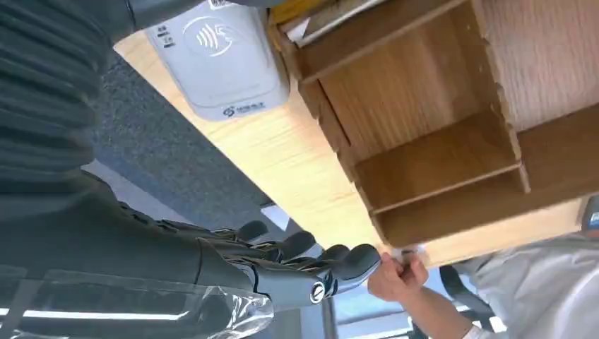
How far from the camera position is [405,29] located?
16.3 cm

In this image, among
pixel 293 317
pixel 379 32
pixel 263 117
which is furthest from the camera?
pixel 293 317

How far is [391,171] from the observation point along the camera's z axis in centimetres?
23.2

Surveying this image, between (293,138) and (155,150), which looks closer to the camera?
(293,138)

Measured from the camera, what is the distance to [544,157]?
0.673 ft

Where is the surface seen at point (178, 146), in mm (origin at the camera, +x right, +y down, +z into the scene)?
(-550, -114, 1379)

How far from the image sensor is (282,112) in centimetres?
30.3

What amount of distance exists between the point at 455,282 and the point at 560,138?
2.891 feet

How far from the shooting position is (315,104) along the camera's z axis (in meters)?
0.198

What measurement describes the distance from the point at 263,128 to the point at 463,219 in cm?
20.0

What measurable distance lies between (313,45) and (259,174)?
0.194 meters

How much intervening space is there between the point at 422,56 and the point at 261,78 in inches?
4.74

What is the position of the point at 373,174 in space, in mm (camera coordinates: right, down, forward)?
(58, 2, 241)

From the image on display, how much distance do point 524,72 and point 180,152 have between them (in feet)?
4.575

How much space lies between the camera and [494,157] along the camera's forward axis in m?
0.196

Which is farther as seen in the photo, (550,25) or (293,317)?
(293,317)

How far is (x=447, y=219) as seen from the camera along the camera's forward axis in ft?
0.706

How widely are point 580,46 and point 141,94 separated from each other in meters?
1.260

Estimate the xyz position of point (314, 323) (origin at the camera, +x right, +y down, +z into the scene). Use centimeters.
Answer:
(6.3, 64.7, 129.8)

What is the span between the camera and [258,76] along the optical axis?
0.795 feet

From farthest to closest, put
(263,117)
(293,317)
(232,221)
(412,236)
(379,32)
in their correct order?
(232,221), (293,317), (263,117), (412,236), (379,32)

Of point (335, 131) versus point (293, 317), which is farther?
point (293, 317)

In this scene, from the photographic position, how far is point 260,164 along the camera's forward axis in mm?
353
